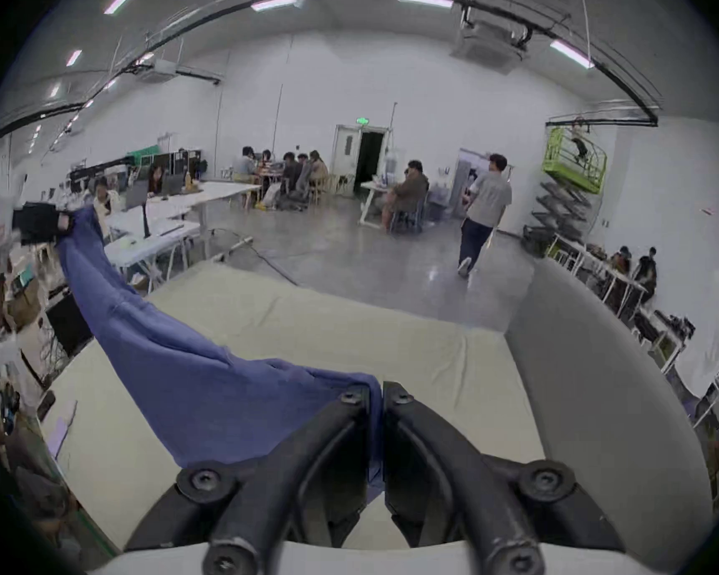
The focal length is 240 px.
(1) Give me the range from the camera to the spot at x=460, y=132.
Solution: Roughly 5.15 m.
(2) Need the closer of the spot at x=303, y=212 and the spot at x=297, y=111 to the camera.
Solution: The spot at x=303, y=212.
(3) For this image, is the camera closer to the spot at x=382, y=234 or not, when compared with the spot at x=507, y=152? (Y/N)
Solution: Y.
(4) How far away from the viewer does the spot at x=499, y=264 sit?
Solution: Roughly 3.83 m.
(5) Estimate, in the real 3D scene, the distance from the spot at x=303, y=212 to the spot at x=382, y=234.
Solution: Roughly 1.78 m.
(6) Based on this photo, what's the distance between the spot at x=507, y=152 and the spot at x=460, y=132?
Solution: Roughly 1.49 m.
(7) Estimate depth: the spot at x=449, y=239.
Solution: Roughly 4.60 m.
